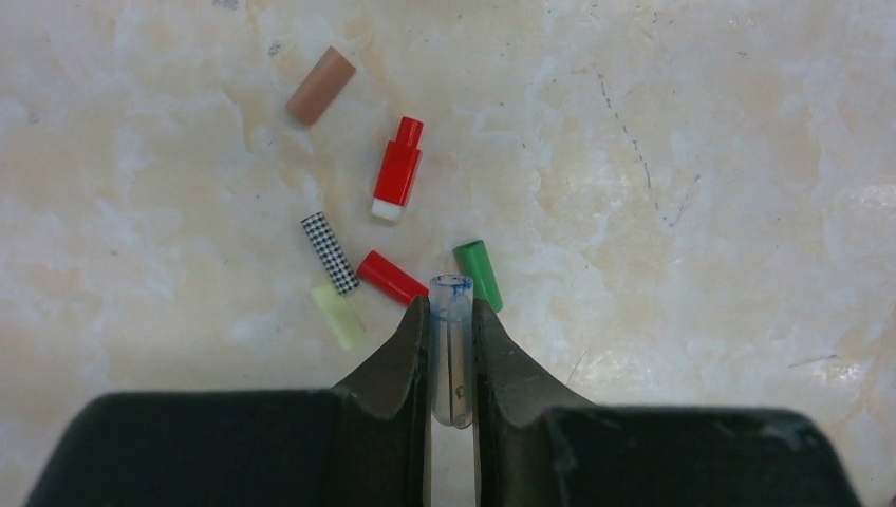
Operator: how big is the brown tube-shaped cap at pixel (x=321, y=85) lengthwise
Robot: 3.0 cm
